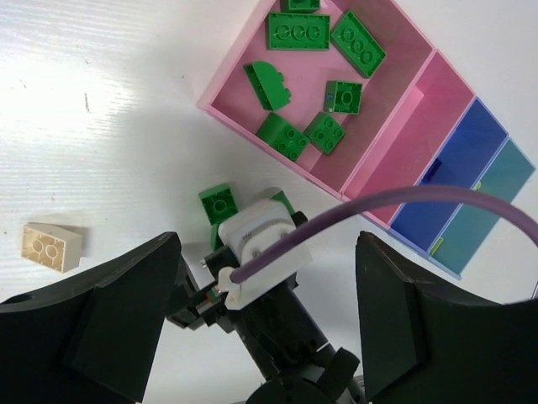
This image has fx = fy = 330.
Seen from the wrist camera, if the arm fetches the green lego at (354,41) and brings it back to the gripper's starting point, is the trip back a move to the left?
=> Yes
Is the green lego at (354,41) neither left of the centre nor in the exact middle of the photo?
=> Yes
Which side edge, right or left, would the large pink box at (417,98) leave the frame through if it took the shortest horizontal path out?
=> Right
